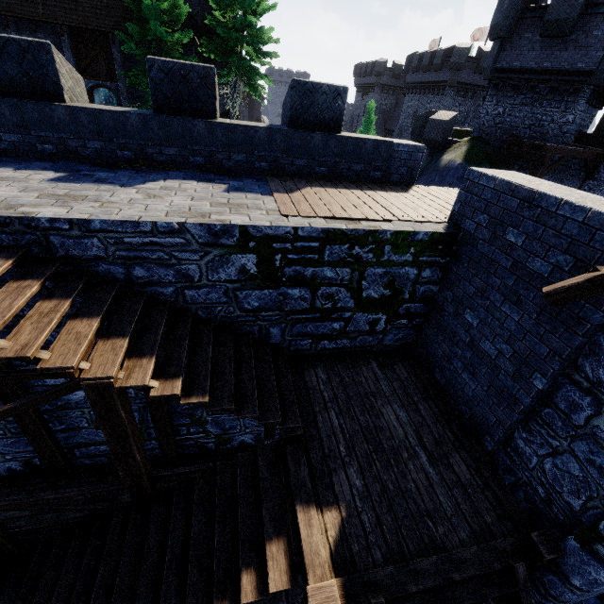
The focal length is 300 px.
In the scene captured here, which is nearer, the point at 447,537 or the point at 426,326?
the point at 447,537

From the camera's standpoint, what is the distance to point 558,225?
383 cm

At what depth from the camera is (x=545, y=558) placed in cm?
369

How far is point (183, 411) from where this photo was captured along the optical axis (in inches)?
263

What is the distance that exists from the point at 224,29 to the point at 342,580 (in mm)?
26136

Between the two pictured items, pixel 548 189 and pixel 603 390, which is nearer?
pixel 603 390

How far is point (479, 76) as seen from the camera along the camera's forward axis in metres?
31.8

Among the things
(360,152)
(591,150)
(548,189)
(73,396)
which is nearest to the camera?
(548,189)

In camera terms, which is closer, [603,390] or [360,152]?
[603,390]

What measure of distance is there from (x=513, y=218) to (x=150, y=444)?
8537 mm

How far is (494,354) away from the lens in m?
4.82

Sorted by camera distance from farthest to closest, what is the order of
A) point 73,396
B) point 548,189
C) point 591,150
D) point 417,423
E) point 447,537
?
point 591,150 → point 73,396 → point 417,423 → point 548,189 → point 447,537

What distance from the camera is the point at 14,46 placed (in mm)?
5633

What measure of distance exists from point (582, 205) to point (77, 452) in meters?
9.99

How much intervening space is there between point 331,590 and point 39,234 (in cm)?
562

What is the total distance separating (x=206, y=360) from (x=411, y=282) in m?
4.01

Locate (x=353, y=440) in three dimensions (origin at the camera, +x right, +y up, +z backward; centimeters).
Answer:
(84, -226, -495)

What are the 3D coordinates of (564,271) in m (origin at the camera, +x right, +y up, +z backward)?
(3.28, 0.38, -3.77)

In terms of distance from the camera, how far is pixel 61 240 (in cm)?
418

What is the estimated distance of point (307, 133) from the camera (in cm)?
716

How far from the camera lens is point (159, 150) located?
267 inches

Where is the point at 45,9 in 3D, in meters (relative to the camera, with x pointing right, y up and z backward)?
(-16.33, 18.62, -19.25)

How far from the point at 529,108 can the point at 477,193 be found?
18.2 metres
